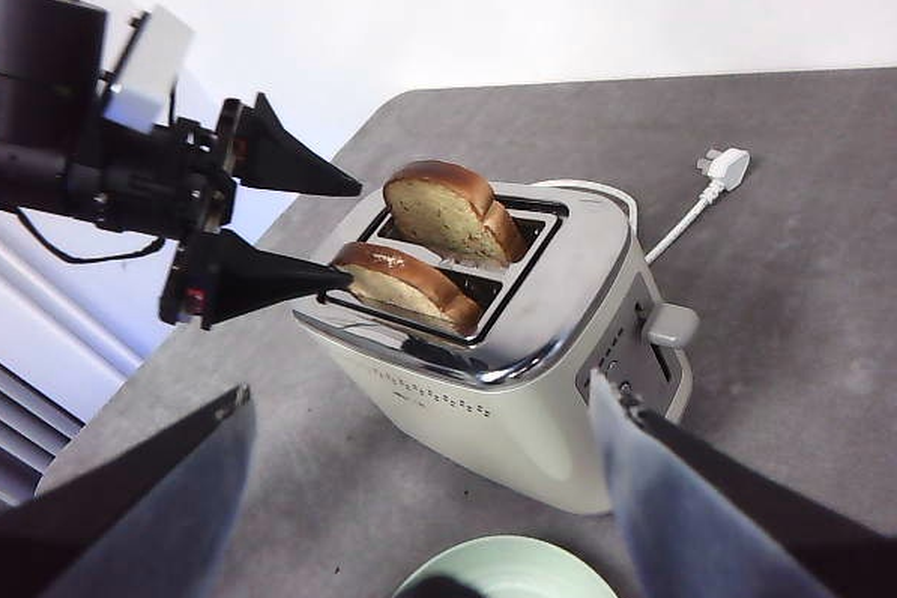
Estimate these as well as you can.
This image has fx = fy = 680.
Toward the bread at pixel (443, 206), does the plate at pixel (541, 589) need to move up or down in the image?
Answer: Up
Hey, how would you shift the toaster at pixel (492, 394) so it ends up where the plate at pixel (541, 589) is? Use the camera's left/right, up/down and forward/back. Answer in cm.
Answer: Right 3.9 centimetres, down 14.1 centimetres, forward 7.0 centimetres
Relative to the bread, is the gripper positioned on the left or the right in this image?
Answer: Left
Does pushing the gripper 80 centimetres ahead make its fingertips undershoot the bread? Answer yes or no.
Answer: No
